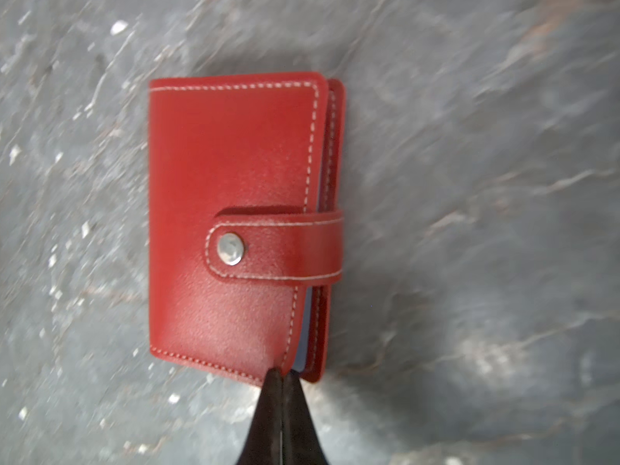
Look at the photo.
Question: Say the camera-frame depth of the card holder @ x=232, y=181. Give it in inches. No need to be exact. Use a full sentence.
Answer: Along the camera's viewing axis, the card holder @ x=232, y=181 is 3in out.

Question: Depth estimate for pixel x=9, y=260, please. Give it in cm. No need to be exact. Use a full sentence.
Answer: From the lens, pixel x=9, y=260 is about 16cm away.

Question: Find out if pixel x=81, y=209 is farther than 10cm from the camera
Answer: yes

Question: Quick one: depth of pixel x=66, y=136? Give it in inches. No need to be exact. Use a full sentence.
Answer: Pixel x=66, y=136 sits 5in from the camera.

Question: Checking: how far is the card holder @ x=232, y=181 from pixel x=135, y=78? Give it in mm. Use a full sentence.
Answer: Measured point to point, the card holder @ x=232, y=181 and pixel x=135, y=78 are 89mm apart.

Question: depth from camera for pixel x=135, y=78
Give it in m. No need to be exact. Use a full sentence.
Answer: The z-distance from the camera to pixel x=135, y=78 is 0.12m.

